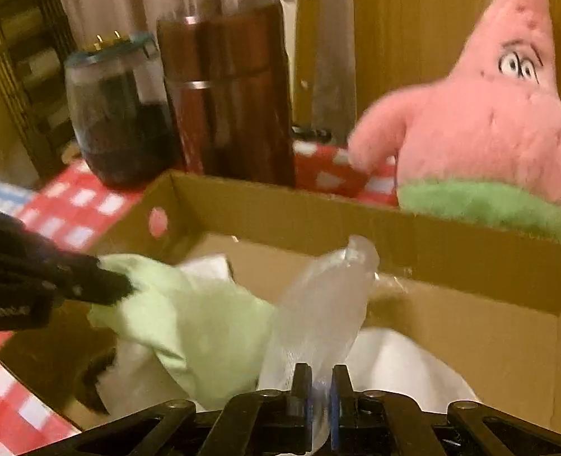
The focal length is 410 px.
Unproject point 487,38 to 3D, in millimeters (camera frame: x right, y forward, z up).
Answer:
(158, 277, 154)

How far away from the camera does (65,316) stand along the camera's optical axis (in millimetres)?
265

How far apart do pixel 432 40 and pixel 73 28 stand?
204.3cm

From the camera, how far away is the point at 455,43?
0.341m

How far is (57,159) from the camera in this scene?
6.188ft

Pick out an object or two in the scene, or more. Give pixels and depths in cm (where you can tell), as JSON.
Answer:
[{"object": "clear plastic bag", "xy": [323, 302]}, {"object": "pale green cloth", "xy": [194, 324], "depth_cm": 21.0}, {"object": "pink star plush", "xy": [502, 128], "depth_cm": 23.4}, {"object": "open cardboard box", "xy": [435, 246], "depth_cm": 27.2}]

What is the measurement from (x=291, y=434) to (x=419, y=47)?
1.240ft

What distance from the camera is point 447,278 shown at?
0.927ft

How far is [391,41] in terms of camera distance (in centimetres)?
37.3

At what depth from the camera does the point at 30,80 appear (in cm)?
172.3

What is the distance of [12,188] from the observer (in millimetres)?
1146

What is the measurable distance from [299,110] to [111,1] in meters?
1.232

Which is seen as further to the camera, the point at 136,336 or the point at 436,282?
the point at 436,282

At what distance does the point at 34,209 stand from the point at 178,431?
0.482 m

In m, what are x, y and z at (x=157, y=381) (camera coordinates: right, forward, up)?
(-0.069, 0.211, -0.081)

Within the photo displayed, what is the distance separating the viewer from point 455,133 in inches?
10.01

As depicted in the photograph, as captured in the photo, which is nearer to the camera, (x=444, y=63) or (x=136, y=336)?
(x=136, y=336)

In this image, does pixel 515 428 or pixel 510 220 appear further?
pixel 510 220
